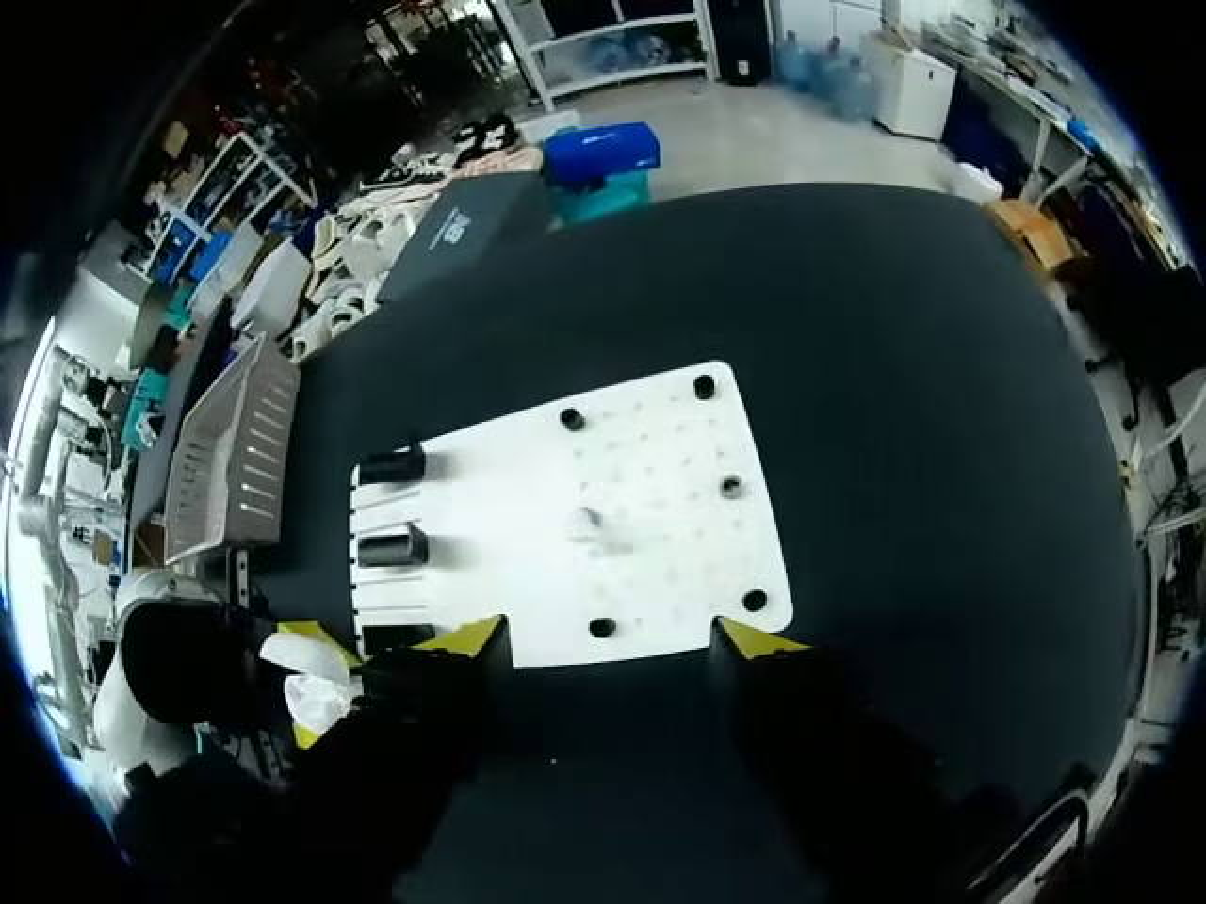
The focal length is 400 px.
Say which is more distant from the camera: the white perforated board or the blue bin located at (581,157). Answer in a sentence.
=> Seen from the camera, of the white perforated board and the blue bin located at (581,157) the further one is the blue bin.
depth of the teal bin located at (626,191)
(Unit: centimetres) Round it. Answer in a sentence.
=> The teal bin located at (626,191) appears at a camera distance of 94 centimeters.
